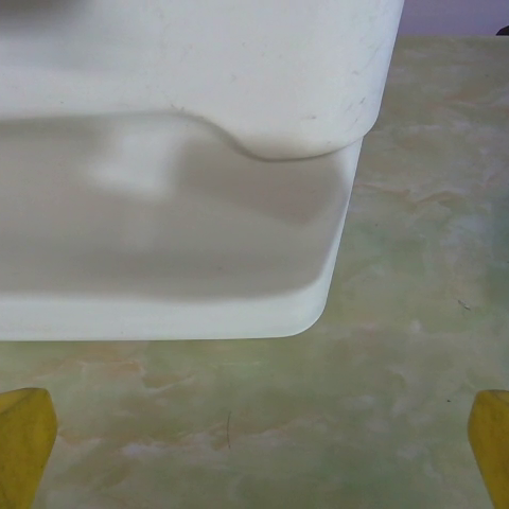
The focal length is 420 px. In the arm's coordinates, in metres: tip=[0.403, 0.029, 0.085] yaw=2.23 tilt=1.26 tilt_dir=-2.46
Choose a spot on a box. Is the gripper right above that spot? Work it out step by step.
Box: pixel (129, 212)
Spot straight below the gripper: (273, 475)
Error right in the picture ≈ -0.035 m
Error up in the picture ≈ 0.043 m
Picture right, in the arm's axes = (cos(yaw), sin(yaw)) = (cos(2.23), sin(2.23)) = (-0.612, 0.790)
Picture up, in the arm's axes = (-sin(yaw), cos(yaw)) = (-0.790, -0.612)
Move = error right × picture right + error up × picture up = -0.035 × (-0.612, 0.790) + 0.043 × (-0.790, -0.612) = (-0.013, -0.054) m
Target = tip + move = (0.403, 0.029) + (-0.013, -0.054) = (0.390, -0.025) m
Distance to move = √((-0.013)² + (-0.054)²) = 0.056 m
Lined up (within 0.02 m)? 0.056 ≥ 0.02, so no
